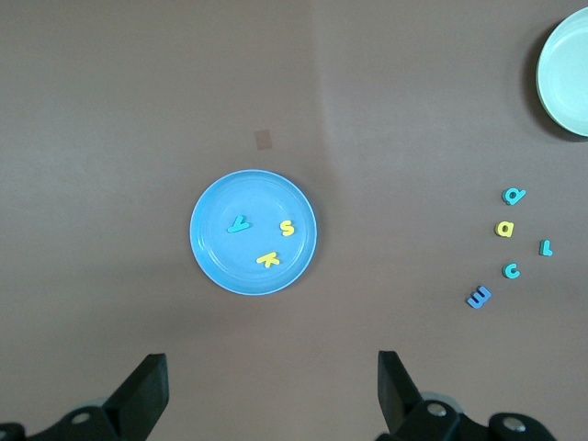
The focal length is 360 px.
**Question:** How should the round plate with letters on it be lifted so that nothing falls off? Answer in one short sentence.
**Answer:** Grip it by the rim and keep it level so the letters don't slide off.

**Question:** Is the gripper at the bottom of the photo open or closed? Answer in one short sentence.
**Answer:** The gripper is open, with its two dark fingers spread apart.

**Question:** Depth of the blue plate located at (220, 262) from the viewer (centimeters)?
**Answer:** Roughly 57.6 cm.

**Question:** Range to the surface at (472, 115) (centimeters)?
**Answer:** Roughly 56.6 cm.

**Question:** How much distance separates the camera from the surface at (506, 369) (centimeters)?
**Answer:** Roughly 60.7 cm.

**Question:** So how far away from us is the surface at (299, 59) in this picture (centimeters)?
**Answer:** Roughly 55.4 cm.

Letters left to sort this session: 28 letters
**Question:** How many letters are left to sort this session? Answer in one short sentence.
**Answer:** There are 28 letters left to sort this session.

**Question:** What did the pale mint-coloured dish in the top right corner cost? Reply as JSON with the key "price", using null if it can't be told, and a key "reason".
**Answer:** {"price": null, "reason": "The photo can't show what the dish cost."}

